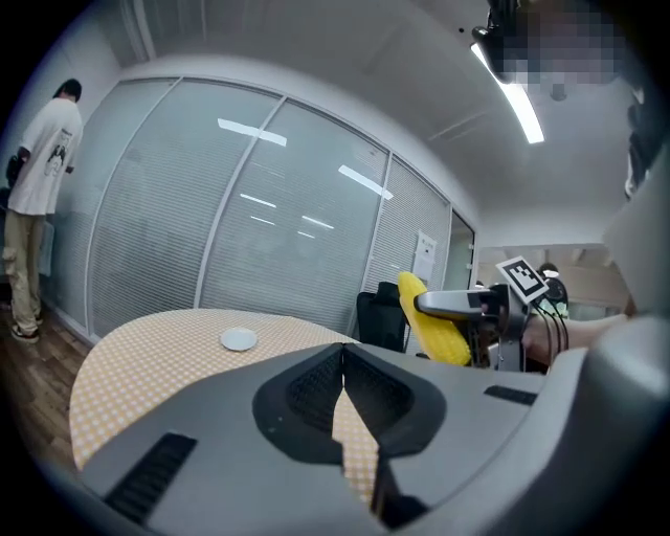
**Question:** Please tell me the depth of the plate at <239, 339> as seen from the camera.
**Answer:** 46.3 cm, roughly.

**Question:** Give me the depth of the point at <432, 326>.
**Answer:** Maybe 16.5 cm.

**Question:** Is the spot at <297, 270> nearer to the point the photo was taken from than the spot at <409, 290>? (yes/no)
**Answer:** No

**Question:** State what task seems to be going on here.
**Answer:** Someone seems to be using hand-held grippers to handle a yellow object near a table.

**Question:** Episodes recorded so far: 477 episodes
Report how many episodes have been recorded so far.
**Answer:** So far, 477 episodes have been recorded.

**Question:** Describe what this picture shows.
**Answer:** A wide-angle view past a grey and black gripper shows a round table with a checkered cloth and a small white dish, a second gripper device by a yellow object on the right, and a person standing by frosted glass panels on the left.

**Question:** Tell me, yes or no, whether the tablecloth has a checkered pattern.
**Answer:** Yes, it's checkered.

